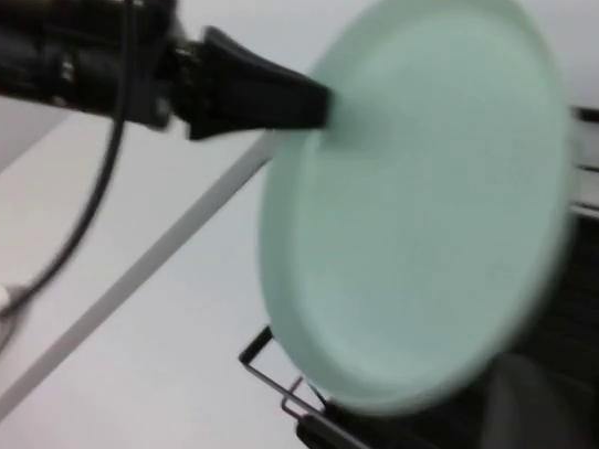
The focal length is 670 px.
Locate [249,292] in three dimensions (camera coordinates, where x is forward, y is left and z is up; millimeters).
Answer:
(659, 49, -68)

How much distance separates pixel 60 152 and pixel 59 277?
1.132 feet

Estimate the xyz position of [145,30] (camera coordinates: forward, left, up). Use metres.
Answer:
(0.318, 0.073, 0.092)

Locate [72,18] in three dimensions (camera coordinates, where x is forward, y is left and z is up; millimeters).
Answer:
(311, 104, 95)

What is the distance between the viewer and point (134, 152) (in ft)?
3.110

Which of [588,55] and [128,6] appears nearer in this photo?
[128,6]

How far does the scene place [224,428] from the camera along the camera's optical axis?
1.853 ft

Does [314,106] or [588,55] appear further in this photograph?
[588,55]

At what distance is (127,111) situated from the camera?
0.321 metres

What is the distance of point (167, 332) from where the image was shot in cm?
67.5

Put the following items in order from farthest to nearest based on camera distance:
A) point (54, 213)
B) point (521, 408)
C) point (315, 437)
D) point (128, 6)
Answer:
point (54, 213) > point (315, 437) > point (128, 6) > point (521, 408)

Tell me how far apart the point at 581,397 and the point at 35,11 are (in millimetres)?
391

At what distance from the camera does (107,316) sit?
0.734 m

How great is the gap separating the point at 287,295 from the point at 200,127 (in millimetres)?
107

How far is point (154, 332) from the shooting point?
2.241 ft

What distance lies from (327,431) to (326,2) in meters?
0.447

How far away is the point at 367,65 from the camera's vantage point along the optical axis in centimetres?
36.7

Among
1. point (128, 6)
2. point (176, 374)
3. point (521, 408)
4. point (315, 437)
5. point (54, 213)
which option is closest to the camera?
point (521, 408)

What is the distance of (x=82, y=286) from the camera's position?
0.788 m

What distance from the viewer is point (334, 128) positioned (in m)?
0.384

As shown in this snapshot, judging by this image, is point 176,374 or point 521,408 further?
point 176,374

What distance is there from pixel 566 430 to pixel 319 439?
42.6 centimetres

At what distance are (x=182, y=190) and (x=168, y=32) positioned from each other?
0.514 metres
